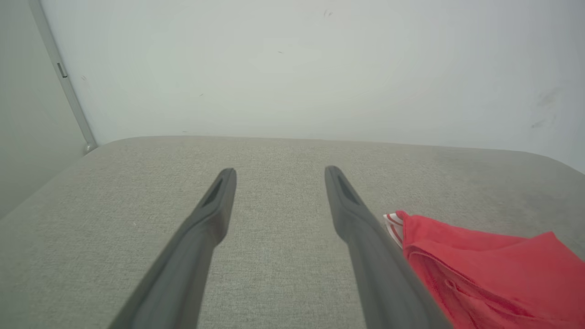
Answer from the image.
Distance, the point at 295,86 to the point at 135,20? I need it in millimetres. 410 millimetres
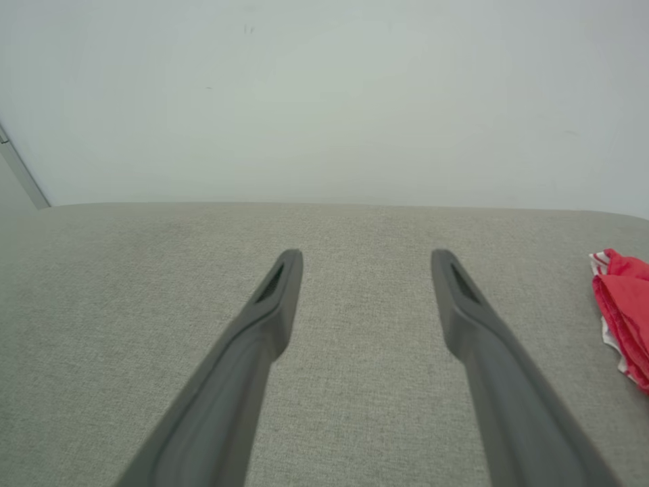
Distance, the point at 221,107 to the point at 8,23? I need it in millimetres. 460 millimetres
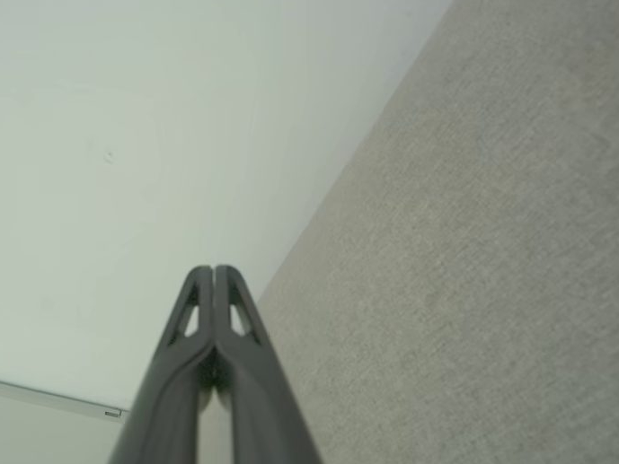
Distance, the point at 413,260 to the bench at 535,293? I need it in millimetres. 86 millimetres
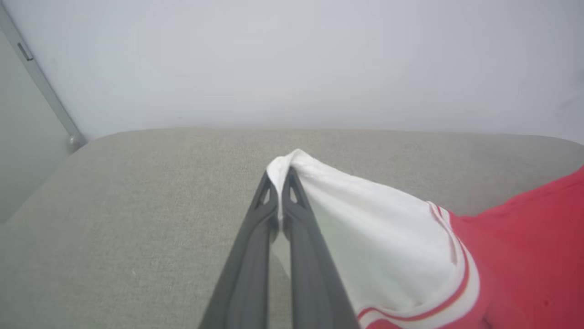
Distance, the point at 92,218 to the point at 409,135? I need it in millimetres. 518 millimetres
